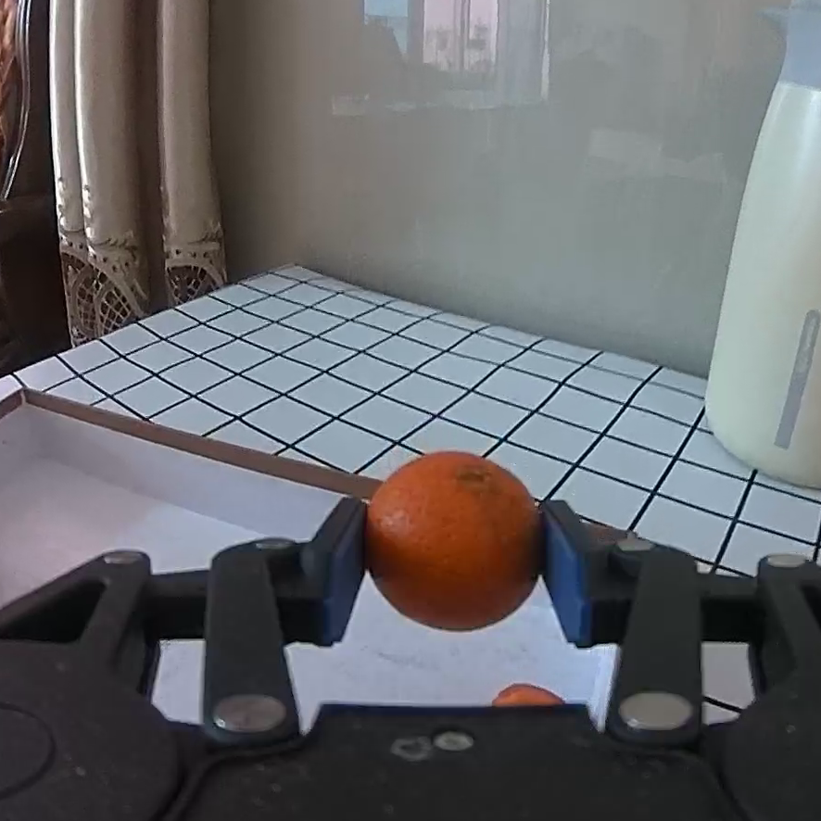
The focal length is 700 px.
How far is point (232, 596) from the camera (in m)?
0.081
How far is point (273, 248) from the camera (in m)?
0.718
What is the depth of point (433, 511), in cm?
12.9
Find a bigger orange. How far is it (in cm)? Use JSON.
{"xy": [453, 526], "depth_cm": 12.7}
